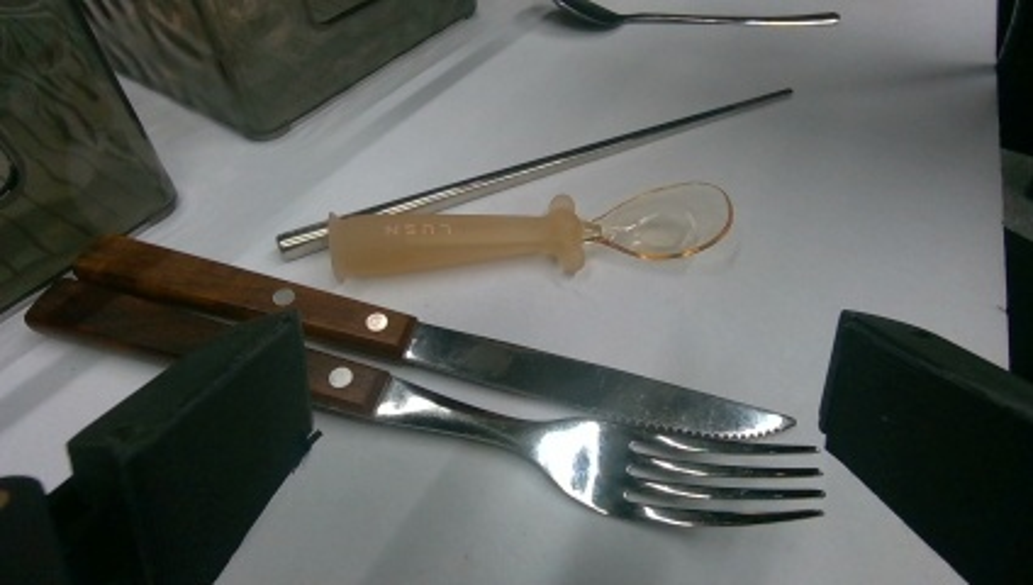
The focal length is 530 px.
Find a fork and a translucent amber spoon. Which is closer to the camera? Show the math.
Fork: pixel (637, 471), depth ≈ 13.1 cm
Translucent amber spoon: pixel (673, 220), depth ≈ 19.2 cm
Depths: 13.1 < 19.2
Answer: fork
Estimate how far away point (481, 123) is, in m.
0.220
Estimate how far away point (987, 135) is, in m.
0.247
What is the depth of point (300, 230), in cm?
16.7
